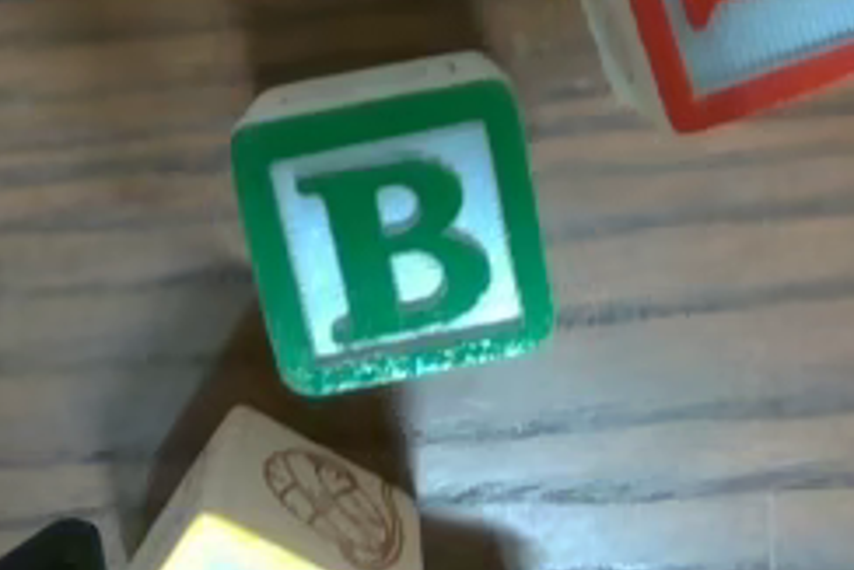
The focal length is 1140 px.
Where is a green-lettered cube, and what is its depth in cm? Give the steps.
Position in the image: (386, 197)
Edge pixels: (253, 251), (534, 193)
Apparent span = √((534 − 253)² + (251 − 193)²) = 287 px
Physical span ≈ 2.9 cm
Distance = focal length × physical span ÷ apparent span = 1140 × 2.9 ÷ 287 = 11.5 cm
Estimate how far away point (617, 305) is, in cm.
15.3
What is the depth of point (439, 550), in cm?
15.8
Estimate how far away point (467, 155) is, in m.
0.116
